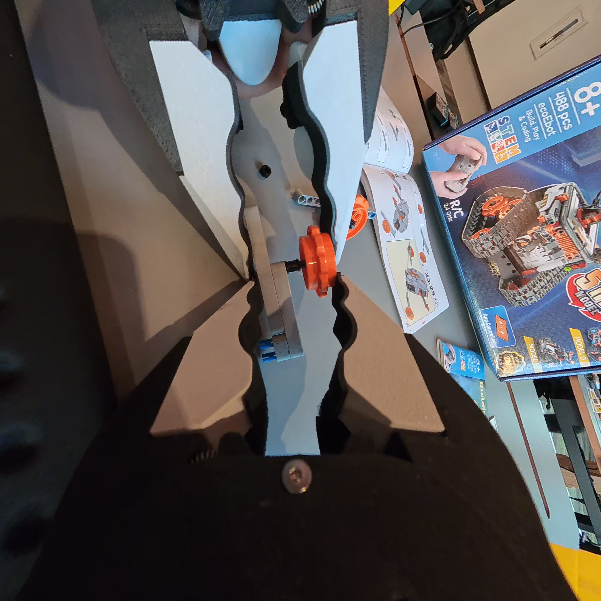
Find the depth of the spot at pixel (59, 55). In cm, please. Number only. 11.5
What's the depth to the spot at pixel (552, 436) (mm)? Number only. 1546
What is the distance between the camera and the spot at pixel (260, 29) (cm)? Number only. 10.2
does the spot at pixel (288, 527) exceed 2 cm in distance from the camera yes
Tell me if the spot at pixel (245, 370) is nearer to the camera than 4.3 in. yes
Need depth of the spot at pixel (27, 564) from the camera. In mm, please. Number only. 68
